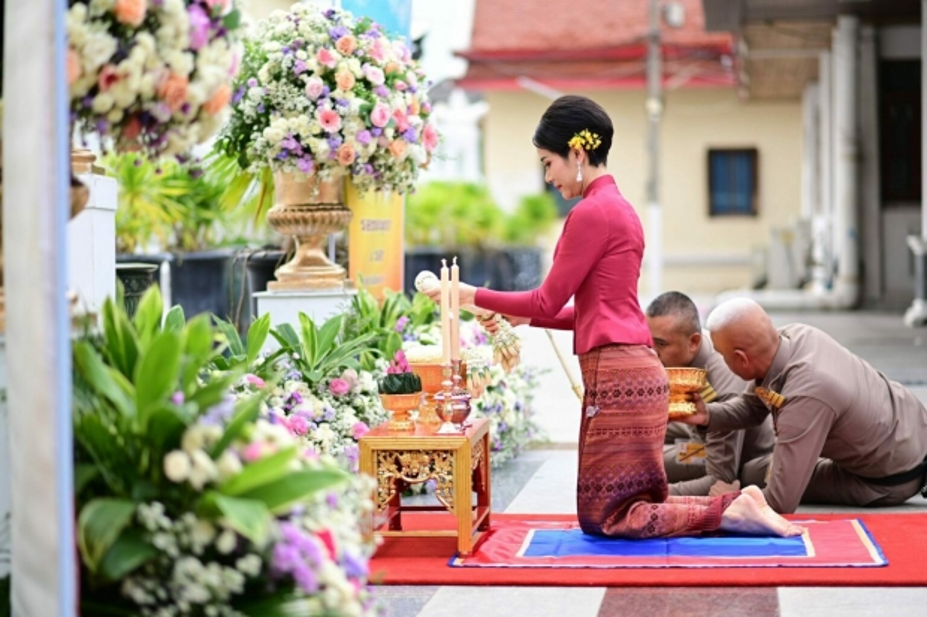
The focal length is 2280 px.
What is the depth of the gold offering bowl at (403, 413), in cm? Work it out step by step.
Endpoints: (379, 396), (421, 396)
True size: about 13.5 cm
Apparent size = 421 - 379 = 42 px
Distance = focal length * true size / apparent size = 2280 * 13.5 / 42 = 732.9 cm
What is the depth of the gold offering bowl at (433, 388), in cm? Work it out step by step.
Endpoints: (428, 360), (439, 421)
True size: about 21.1 cm
Apparent size = sqrt((439 - 428)^2 + (421 - 360)^2) = 62 px
Distance = focal length * true size / apparent size = 2280 * 21.1 / 62 = 775.9 cm
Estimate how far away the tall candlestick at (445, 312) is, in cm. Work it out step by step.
Endpoints: (443, 259), (445, 364)
True size: about 34.3 cm
Apparent size = sqrt((445 - 443)^2 + (364 - 259)^2) = 105 px
Distance = focal length * true size / apparent size = 2280 * 34.3 / 105 = 744.8 cm
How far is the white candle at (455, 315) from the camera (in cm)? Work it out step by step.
Endpoints: (454, 257), (456, 361)
True size: about 34.3 cm
Apparent size = sqrt((456 - 454)^2 + (361 - 257)^2) = 104 px
Distance = focal length * true size / apparent size = 2280 * 34.3 / 104 = 752.0 cm
